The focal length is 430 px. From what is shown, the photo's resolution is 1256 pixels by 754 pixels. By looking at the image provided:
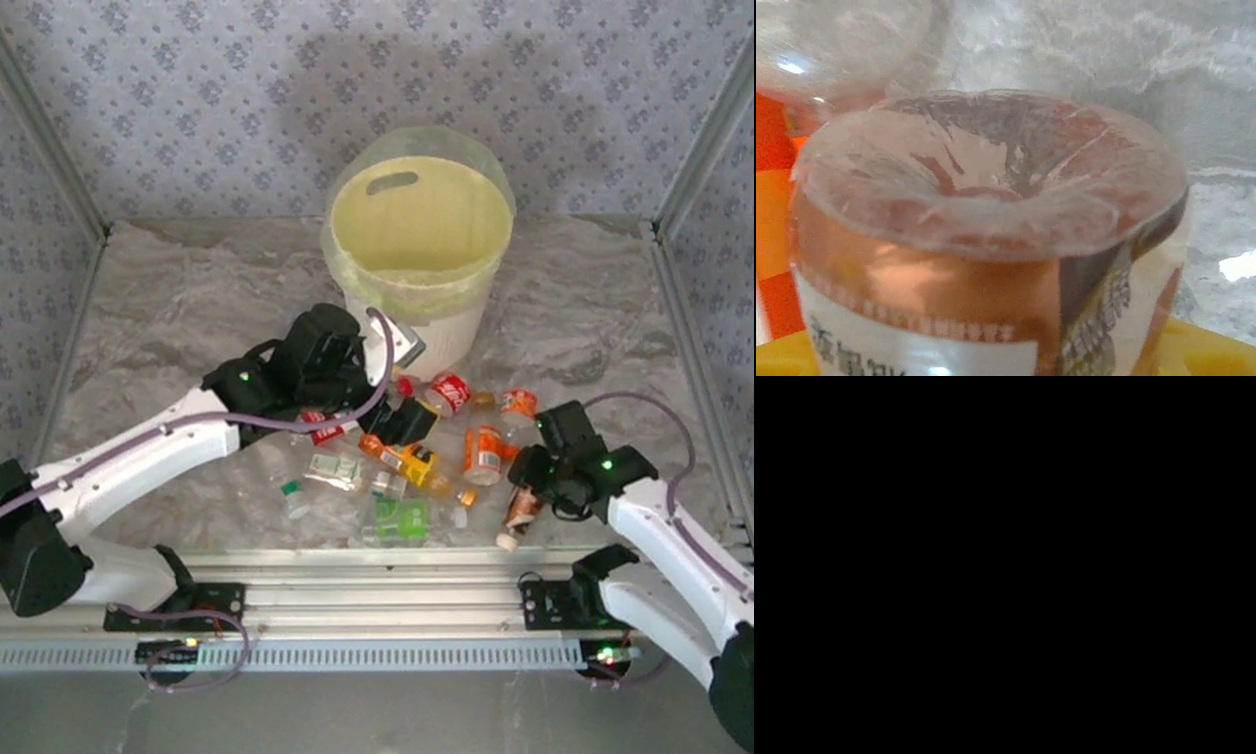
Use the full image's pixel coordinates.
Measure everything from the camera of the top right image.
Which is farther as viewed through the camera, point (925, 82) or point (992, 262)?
point (925, 82)

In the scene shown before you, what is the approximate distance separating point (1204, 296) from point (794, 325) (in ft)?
0.378

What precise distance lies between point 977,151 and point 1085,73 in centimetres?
5.5

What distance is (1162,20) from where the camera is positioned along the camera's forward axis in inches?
4.64

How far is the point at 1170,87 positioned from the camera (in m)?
0.120

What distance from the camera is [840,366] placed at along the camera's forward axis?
54 mm

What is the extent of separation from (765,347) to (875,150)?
0.132ft

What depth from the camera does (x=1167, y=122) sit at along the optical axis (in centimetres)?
12.2

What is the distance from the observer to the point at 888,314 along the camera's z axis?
0.047 m

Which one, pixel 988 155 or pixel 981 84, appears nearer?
pixel 988 155

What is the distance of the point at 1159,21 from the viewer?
4.64 inches

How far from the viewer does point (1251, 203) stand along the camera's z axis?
12.2 centimetres

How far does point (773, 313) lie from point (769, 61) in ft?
0.212

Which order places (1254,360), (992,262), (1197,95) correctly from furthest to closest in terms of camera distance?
1. (1197,95)
2. (1254,360)
3. (992,262)

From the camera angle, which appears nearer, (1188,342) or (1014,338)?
(1014,338)

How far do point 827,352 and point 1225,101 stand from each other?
114 millimetres

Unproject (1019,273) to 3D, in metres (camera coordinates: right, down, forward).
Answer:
(0.001, 0.009, 0.046)

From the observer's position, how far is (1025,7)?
0.125 meters

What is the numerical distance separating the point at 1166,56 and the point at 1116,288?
0.087 m

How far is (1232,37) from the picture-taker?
11.5cm

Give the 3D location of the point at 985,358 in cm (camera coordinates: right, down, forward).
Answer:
(-0.2, 1.9, 4.7)

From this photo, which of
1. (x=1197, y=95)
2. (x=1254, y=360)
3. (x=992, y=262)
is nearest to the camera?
(x=992, y=262)

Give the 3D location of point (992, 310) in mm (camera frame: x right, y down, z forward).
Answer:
(-1, 13, 46)
